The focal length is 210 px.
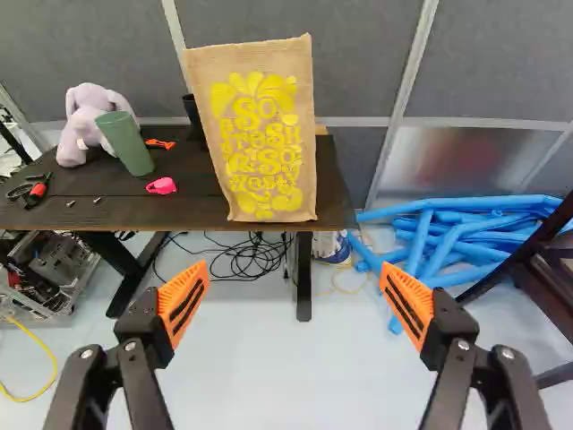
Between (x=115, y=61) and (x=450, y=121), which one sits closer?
(x=115, y=61)

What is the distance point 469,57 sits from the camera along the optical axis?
844 millimetres

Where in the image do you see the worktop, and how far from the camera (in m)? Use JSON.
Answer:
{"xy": [183, 208], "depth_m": 0.555}

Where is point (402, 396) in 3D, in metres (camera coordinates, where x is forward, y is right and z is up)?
(0.782, 0.399, -0.638)

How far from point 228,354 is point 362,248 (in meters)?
0.787

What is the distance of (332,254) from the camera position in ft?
3.791

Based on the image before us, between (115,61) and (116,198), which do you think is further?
(115,61)

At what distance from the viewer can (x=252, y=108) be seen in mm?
371

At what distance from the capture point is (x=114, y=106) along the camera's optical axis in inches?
30.20

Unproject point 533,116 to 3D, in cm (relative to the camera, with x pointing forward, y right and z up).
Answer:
(97.6, 113.5, 51.4)

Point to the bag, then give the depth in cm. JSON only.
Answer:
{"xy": [262, 134], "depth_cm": 39.6}

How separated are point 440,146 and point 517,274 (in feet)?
2.160

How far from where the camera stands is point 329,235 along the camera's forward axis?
42.94 inches

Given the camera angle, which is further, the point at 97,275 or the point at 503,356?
the point at 97,275

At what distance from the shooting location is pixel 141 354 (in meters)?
0.101

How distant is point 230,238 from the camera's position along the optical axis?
52.48 inches

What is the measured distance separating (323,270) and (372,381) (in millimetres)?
512

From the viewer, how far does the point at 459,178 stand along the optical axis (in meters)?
1.177

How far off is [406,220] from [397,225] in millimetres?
54
